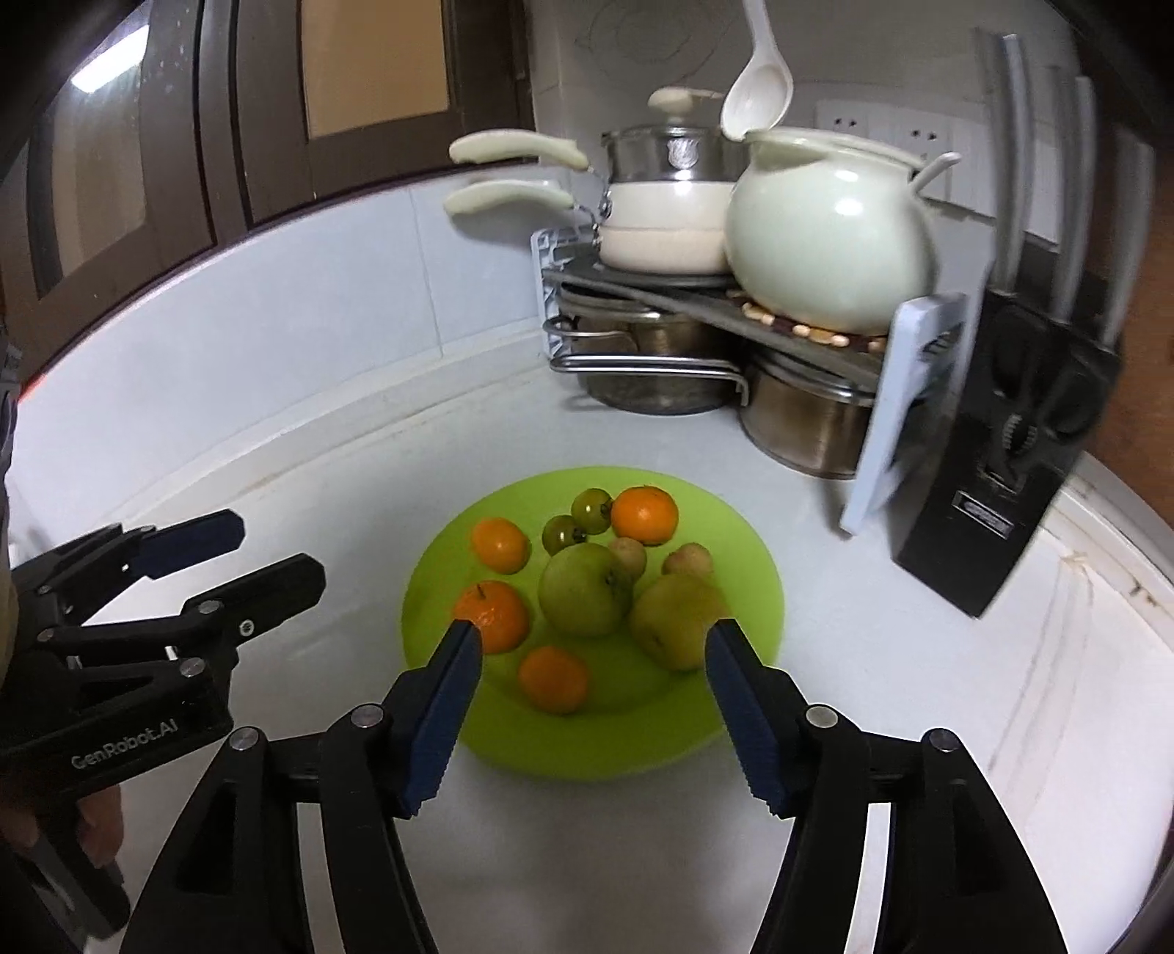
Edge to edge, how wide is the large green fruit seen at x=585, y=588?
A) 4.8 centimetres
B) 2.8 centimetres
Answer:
A)
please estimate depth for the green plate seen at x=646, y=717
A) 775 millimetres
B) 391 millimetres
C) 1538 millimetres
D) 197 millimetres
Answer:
D)
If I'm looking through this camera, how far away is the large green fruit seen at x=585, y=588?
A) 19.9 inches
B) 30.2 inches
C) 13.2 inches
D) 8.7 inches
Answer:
D)
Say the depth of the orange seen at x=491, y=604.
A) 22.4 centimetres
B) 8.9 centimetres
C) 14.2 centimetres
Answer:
A)
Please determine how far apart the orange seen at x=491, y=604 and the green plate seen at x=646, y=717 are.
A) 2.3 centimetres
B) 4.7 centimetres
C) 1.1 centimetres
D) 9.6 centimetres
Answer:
D)
